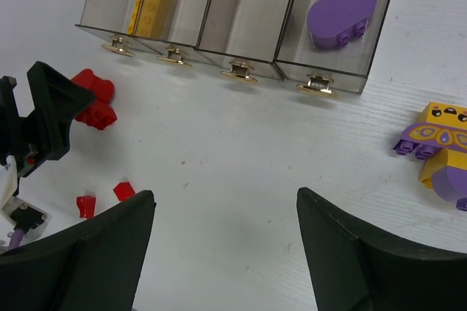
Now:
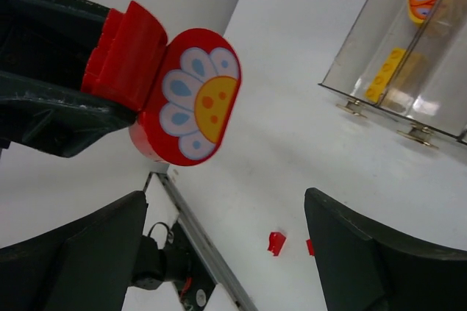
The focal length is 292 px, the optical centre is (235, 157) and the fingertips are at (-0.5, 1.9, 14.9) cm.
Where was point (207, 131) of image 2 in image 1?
out of view
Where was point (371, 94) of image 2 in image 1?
[130, 30]
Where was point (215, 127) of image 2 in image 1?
out of view
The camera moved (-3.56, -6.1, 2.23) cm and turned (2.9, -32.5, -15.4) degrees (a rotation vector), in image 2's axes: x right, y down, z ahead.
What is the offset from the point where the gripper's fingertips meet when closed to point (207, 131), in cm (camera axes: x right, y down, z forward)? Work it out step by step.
In image 1: out of view, so can't triangulate
Estimated depth: about 13.6 cm
Right of the camera = (x - centre x) * depth / focal length = (207 - 235) * 13.6 / 292 = -1.3 cm
Down from the camera = (y - centre y) * depth / focal length = (131 - 157) * 13.6 / 292 = -1.2 cm
Offset = (right, down, depth) - fingertips = (-1.3, -1.2, 13.6) - (-0.5, 1.9, 14.9) = (-0.8, -3.1, -1.3) cm
Would the fingertips close on that exact spot? no
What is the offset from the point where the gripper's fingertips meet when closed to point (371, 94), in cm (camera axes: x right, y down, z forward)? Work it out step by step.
In image 1: (130, 30)
Lens distortion: small
With the camera's turn undone = (130, 30) rotated by (-2.9, 32.5, 15.4) degrees = (334, 48)
Shift in y = 48 - 94 = -46 px
Pixels from centre = 48 - 157 = -109 px
Depth = (focal length * move down - pixels from centre * move ahead) / shift = (292 * (-6.1) - (-109) * 2.23) / (-46) = (-1781.2 - (-243.07)) / (-46) = -1538.13 / (-46) = 33.4 cm
Right of the camera = (x - centre x) * depth / focal length = (371 - 235) * 33.4 / 292 = 15.6 cm
Down from the camera = (y - centre y) * depth / focal length = (94 - 157) * 33.4 / 292 = -7.2 cm
Offset = (right, down, depth) - fingertips = (15.6, -7.2, 33.4) - (-0.5, 1.9, 14.9) = (16.1, -9.1, 18.5) cm
Would the fingertips close on that exact spot? no
